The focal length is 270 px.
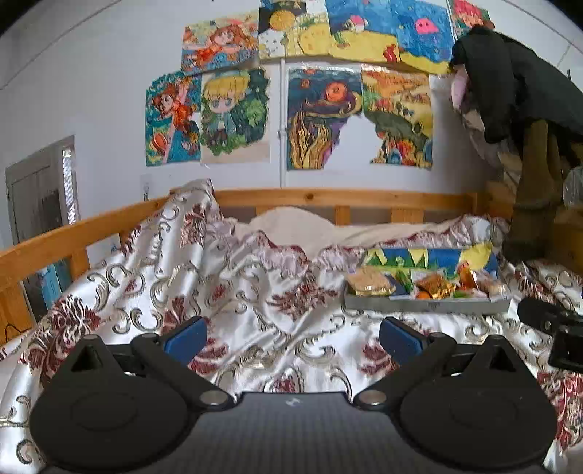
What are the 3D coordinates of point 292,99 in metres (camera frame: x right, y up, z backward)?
(-0.007, 0.526, -0.818)

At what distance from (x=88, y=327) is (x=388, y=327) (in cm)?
38.1

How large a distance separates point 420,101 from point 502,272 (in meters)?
0.652

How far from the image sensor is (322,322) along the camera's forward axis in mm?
493

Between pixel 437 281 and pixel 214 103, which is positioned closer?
pixel 437 281

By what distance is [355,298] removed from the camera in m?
0.531

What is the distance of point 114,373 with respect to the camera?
0.061 metres

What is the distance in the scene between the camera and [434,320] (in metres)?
0.434

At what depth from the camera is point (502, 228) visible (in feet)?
1.973

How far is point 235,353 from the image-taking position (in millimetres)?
362

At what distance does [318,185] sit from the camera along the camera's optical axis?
90.3cm

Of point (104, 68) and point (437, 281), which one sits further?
point (104, 68)

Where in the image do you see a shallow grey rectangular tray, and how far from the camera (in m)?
(426, 305), 0.465 m

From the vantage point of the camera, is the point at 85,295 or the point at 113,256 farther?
the point at 113,256

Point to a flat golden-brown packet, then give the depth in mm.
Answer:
[370, 283], 527 mm

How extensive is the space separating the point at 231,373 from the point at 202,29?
1.144m

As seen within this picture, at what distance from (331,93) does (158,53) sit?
73.0cm

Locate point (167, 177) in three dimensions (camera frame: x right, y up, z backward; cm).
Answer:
(-48.5, 28.9, -92.5)

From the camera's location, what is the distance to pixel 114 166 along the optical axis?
0.926 meters
